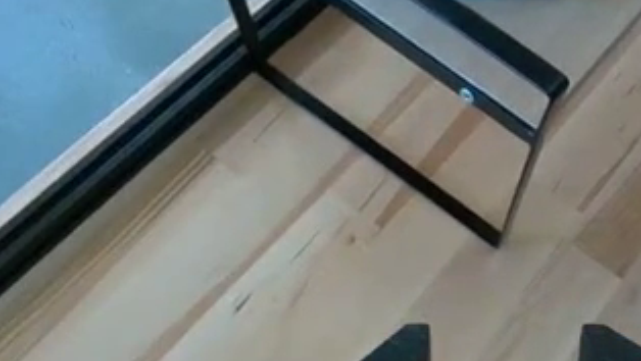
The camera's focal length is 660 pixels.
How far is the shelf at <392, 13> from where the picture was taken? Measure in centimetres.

Close to 29.6 cm.

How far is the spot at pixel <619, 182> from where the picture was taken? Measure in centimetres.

Close to 40.9 cm.

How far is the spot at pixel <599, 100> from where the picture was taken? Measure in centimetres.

Close to 43.9 cm.

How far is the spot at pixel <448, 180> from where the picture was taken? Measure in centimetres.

Close to 42.2 cm.

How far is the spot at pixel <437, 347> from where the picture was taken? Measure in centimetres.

Close to 37.1 cm.

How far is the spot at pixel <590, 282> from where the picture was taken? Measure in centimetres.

Close to 37.9 cm.

